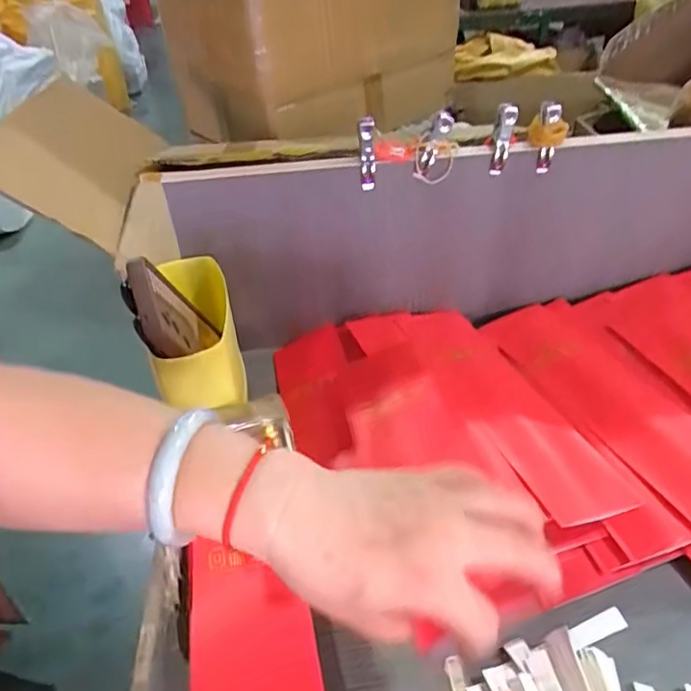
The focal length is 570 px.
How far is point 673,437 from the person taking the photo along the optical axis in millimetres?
448

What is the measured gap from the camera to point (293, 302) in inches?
24.75

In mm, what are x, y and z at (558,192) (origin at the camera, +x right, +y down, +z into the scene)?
(201, -144, 532)

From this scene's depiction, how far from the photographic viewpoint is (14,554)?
1042mm

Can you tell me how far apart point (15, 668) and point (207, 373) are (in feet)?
2.85

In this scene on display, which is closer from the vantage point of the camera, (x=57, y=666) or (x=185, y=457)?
(x=185, y=457)

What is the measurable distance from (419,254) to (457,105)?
142.6 centimetres

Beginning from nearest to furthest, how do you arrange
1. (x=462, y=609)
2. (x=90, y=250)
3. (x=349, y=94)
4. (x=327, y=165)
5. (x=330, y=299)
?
(x=462, y=609) → (x=327, y=165) → (x=330, y=299) → (x=349, y=94) → (x=90, y=250)

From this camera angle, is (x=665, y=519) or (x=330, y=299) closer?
(x=665, y=519)

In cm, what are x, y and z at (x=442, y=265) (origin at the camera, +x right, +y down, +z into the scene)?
(10.1, -8.4, 58.8)

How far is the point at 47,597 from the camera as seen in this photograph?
1030 millimetres

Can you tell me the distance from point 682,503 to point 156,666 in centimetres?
38.4

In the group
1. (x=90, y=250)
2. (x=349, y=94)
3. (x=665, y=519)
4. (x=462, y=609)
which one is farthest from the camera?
(x=90, y=250)

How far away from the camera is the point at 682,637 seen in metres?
0.37

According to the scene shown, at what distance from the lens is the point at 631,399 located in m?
0.48

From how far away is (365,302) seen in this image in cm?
62.7

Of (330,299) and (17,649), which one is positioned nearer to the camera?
(330,299)

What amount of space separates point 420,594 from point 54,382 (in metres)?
0.21

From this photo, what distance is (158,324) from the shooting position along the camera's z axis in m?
0.41

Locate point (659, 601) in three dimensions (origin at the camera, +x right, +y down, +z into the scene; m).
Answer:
(0.215, 0.175, 0.386)

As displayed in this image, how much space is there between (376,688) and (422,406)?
19.9cm

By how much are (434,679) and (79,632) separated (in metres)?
0.90

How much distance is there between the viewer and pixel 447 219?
0.55 metres
